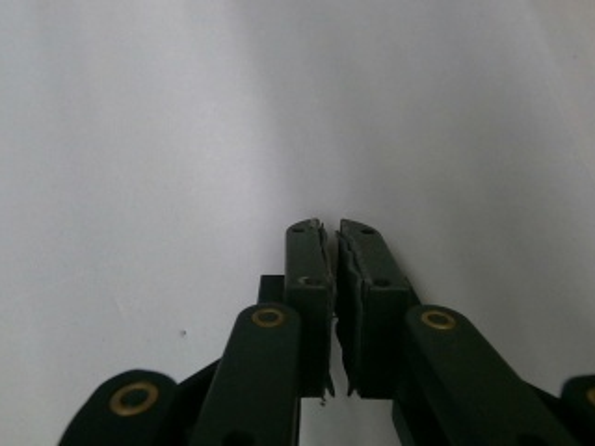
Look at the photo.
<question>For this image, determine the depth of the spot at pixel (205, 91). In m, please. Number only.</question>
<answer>0.122</answer>
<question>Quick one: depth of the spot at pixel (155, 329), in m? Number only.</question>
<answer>0.108</answer>
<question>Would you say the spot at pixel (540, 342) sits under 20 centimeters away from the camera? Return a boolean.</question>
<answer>true</answer>
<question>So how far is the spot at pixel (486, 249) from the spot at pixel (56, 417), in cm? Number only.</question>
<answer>12.3</answer>
